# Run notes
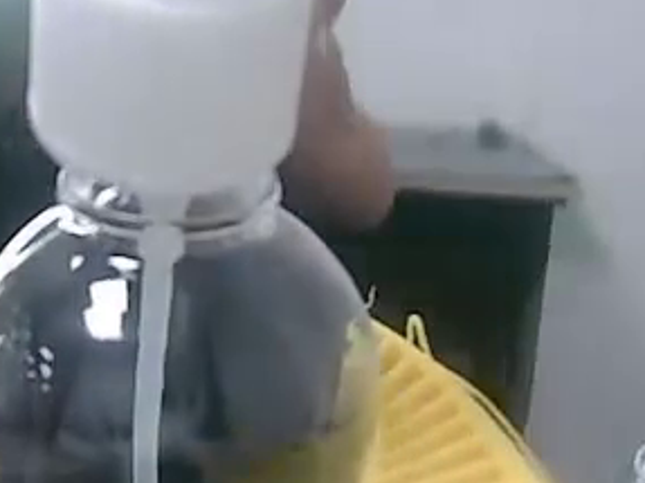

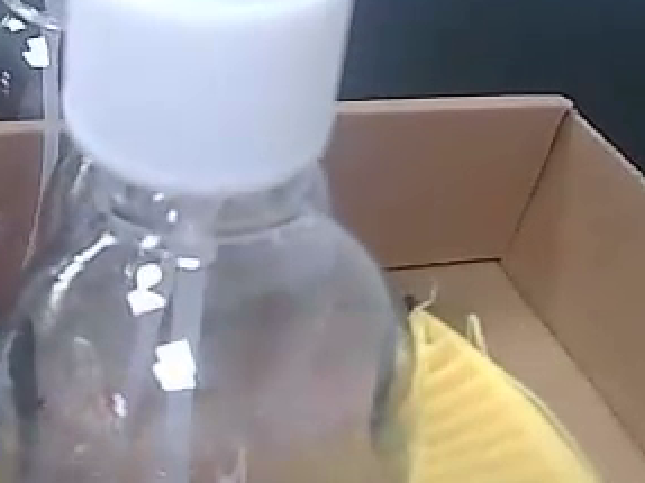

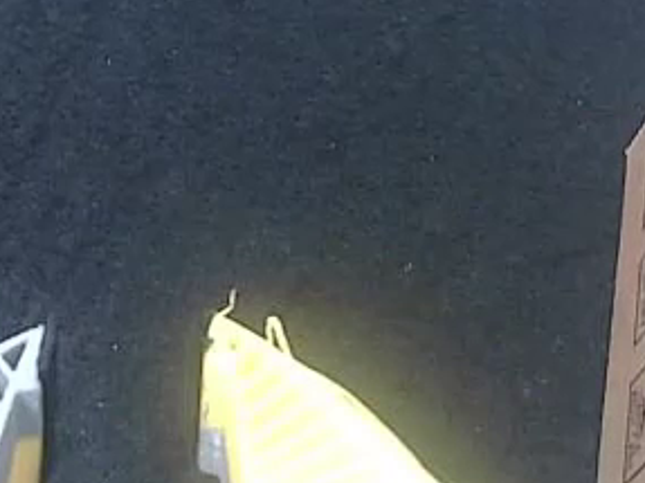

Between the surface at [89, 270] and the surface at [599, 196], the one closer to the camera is the surface at [89, 270].
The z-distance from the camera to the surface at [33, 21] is 0.26 m.
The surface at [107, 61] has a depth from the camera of 0.25 m.
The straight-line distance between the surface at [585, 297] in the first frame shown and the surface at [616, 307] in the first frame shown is 0.05 m.
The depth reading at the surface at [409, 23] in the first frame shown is 1.86 m.
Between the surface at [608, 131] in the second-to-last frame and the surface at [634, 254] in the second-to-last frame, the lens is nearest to the surface at [634, 254] in the second-to-last frame.
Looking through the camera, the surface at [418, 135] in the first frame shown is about 1.81 m away.
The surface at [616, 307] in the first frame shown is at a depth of 1.78 m.
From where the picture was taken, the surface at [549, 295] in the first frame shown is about 1.82 m away.
